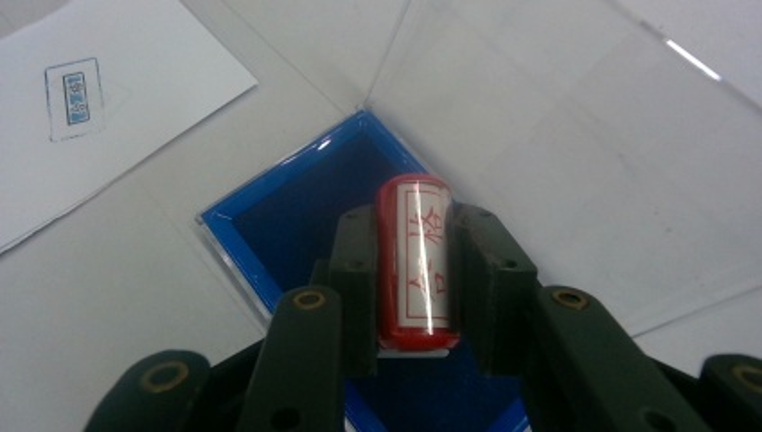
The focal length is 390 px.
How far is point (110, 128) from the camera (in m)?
0.18
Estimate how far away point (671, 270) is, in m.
0.17
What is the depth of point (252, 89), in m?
0.19
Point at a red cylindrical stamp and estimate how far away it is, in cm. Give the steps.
Location: (414, 200)
Edge pixels: (413, 175), (419, 349)
Size in pixels = √((419 − 413)² + (349 − 175)²) = 174 px
Physical size ≈ 4.1 cm
Depth = focal length × physical size ÷ size in pixels = 390 × 4.1 ÷ 174 = 9.2 cm
